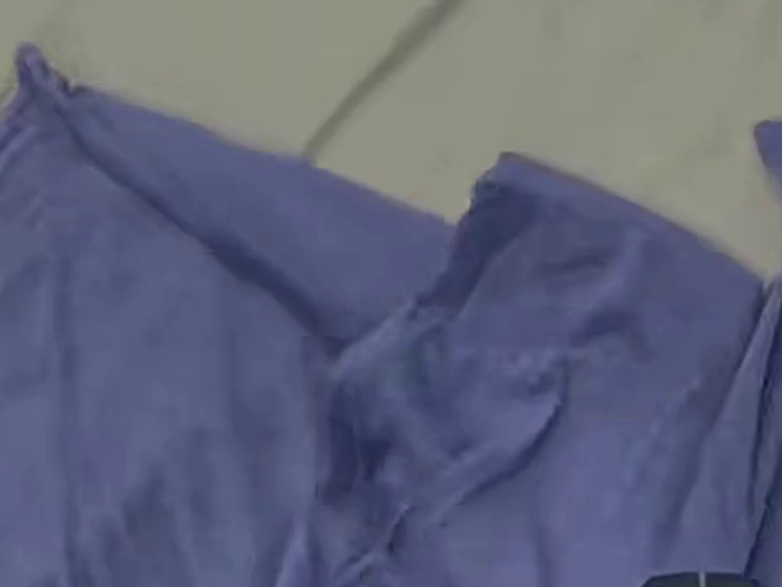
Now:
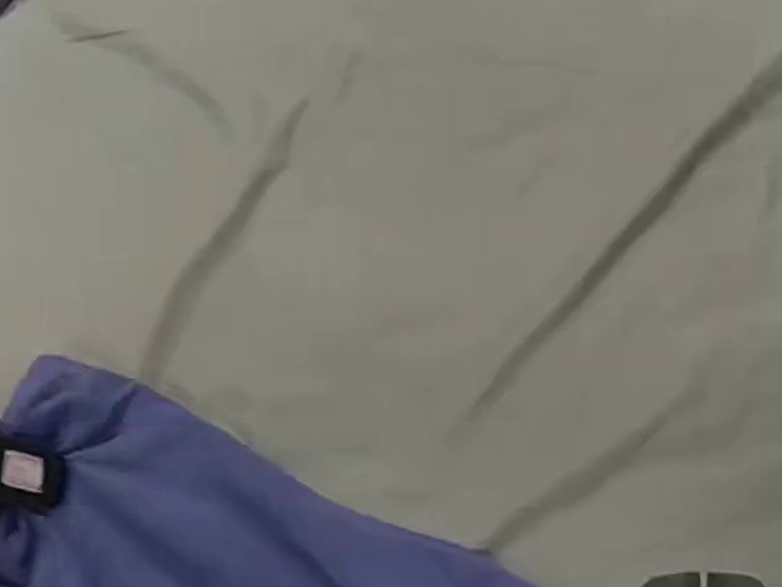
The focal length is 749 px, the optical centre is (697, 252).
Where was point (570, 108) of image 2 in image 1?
out of view
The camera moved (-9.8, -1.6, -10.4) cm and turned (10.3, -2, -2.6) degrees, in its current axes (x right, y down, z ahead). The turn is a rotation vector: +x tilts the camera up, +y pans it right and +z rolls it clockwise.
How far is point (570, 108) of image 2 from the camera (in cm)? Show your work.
Match in image 1: out of view, so can't triangulate
Depth ≈ 53.8 cm
